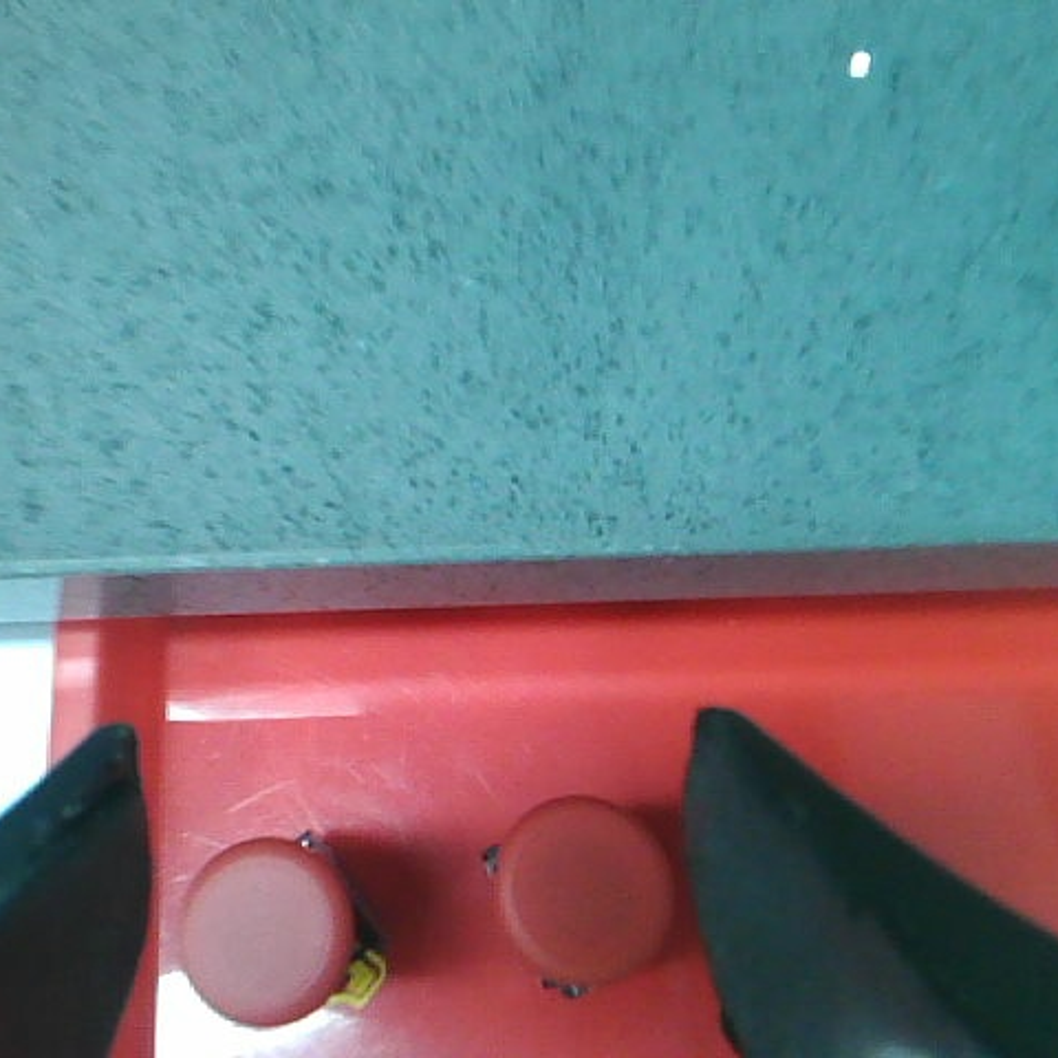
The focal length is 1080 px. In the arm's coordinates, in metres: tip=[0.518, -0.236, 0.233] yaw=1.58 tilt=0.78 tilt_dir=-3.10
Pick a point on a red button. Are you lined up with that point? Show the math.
Red button: pixel (267, 913)
Spot straight below the gripper: (462, 918)
Error right in the picture ≈ -0.040 m
Error up in the picture ≈ -0.003 m
Picture right, in the arm's axes = (cos(yaw), sin(yaw)) = (cos(1.58), sin(1.58)) = (-0.009, 1.000)
Picture up, in the arm's axes = (-sin(yaw), cos(yaw)) = (-1.000, -0.009)
Move = error right × picture right + error up × picture up = -0.040 × (-0.009, 1.000) + (-0.003) × (-1.000, -0.009) = (0.003, -0.040) m
Target = tip + move = (0.518, -0.236) + (0.003, -0.040) = (0.521, -0.276) m
Length of the move = √(0.003² + (-0.040)²) = 0.040 m
Lined up (within 0.02 m)? 0.040 ≥ 0.02, so no
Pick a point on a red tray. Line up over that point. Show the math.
Red tray: pixel (400, 737)
Spot straight below the gripper: (462, 918)
Error right in the picture ≈ -0.017 m
Error up in the picture ≈ 0.049 m
Picture right, in the arm's axes = (cos(yaw), sin(yaw)) = (cos(1.58), sin(1.58)) = (-0.009, 1.000)
Picture up, in the arm's axes = (-sin(yaw), cos(yaw)) = (-1.000, -0.009)
Move = error right × picture right + error up × picture up = -0.017 × (-0.009, 1.000) + 0.049 × (-1.000, -0.009) = (-0.049, -0.017) m
Target = tip + move = (0.518, -0.236) + (-0.049, -0.017) = (0.469, -0.253) m
Length of the move = √((-0.049)² + (-0.017)²) = 0.052 m
Lined up before moving (within 0.02 m)? 0.052 ≥ 0.02, so no
